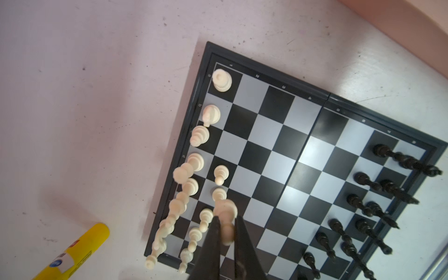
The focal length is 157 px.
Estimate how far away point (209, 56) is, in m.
0.148
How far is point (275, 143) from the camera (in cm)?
16.1
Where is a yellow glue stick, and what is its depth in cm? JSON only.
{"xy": [77, 252], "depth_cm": 18.1}
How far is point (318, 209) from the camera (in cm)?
17.3
